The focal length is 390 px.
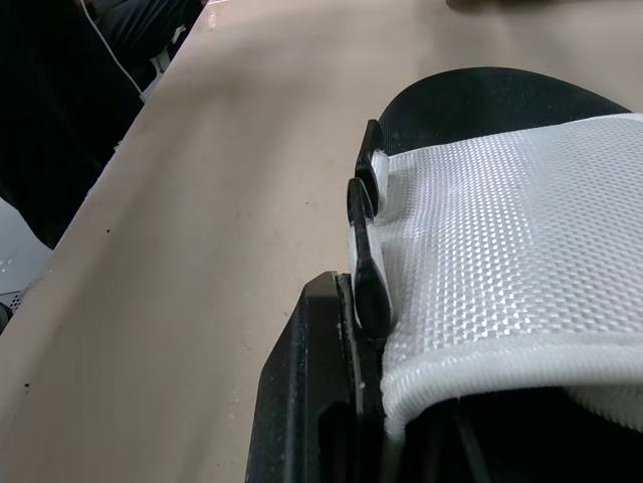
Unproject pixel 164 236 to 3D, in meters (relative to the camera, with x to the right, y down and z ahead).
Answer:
(-0.061, -0.002, 0.152)

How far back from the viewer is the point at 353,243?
7.5 centimetres

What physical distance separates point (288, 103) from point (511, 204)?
5.75 inches

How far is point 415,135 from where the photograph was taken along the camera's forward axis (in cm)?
12.3

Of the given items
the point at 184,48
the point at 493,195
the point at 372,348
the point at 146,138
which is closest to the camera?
the point at 372,348

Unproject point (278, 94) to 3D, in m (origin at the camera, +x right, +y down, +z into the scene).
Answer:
(-0.022, -0.079, 0.209)

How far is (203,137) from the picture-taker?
196mm

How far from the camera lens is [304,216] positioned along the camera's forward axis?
0.473 ft

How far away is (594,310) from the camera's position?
0.06 metres

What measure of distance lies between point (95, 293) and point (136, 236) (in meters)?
0.03

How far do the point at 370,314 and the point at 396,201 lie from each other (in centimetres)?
4.1

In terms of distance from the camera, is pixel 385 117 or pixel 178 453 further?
pixel 385 117

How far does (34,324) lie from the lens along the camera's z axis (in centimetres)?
13.6

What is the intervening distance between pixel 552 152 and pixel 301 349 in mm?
80

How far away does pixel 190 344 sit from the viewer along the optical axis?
118 mm

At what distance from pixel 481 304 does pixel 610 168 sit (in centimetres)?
5.2

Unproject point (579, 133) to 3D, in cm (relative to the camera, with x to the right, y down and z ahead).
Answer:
(6.7, -2.8, 9.9)

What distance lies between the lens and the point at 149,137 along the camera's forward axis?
0.21 m

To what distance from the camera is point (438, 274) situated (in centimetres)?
7.0

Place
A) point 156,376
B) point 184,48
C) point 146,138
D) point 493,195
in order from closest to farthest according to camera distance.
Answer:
point 493,195 < point 156,376 < point 146,138 < point 184,48

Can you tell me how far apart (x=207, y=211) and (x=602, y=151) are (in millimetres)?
131

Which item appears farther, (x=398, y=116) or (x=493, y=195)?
(x=398, y=116)

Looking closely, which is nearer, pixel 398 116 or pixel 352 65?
pixel 398 116
